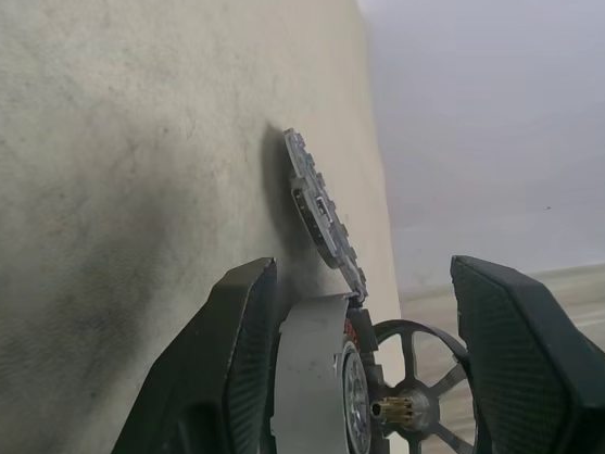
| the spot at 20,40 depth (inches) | 3.0 |
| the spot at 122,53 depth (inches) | 4.0 |
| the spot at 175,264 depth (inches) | 4.2 |
